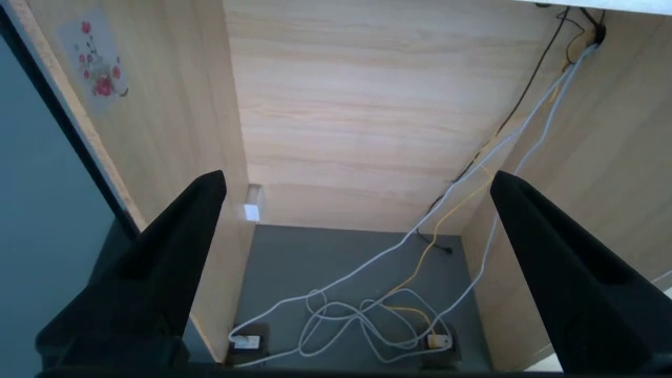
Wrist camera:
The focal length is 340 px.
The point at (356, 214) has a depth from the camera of 45.9 inches.
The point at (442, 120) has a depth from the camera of 35.1 inches.
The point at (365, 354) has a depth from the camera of 39.3 inches.
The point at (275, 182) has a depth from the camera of 41.3 inches.
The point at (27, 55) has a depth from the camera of 10.9 inches.
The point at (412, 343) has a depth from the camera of 40.3 inches.
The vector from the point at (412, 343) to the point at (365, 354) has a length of 5.4 inches.
